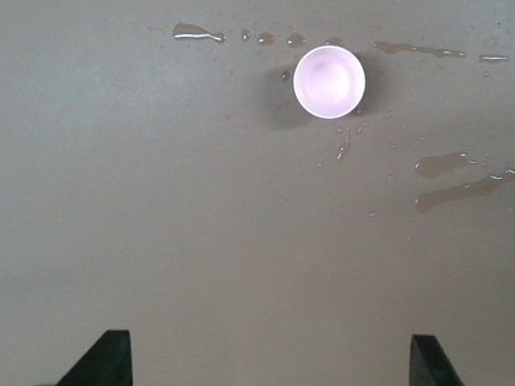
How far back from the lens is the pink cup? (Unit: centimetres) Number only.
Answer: 52.1
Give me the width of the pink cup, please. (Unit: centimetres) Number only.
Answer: 7.6
